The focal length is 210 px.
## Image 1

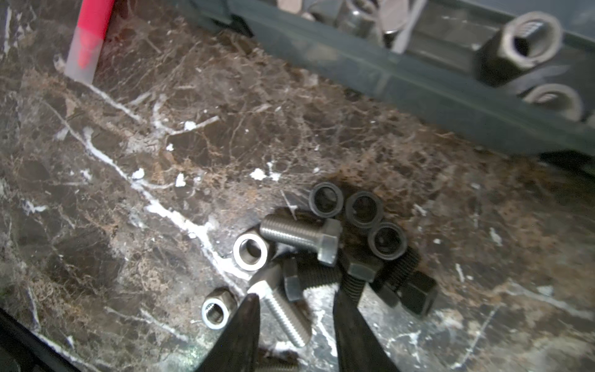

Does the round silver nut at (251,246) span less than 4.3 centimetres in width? Yes.
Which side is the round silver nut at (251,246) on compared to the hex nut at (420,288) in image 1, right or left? left
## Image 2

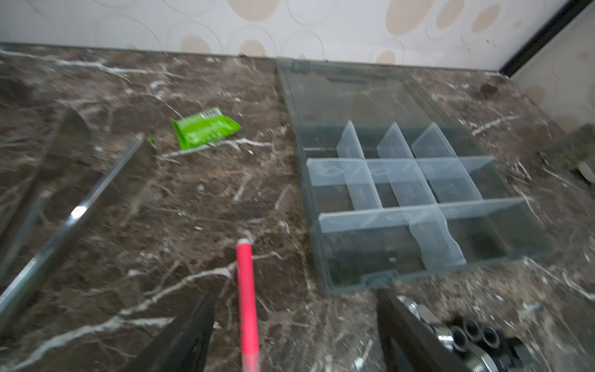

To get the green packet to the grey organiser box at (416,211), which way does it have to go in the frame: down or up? down
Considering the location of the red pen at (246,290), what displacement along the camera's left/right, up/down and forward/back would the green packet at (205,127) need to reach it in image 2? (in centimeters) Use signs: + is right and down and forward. (7.6, 17.2, -7.9)
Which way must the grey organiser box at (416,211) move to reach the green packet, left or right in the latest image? left
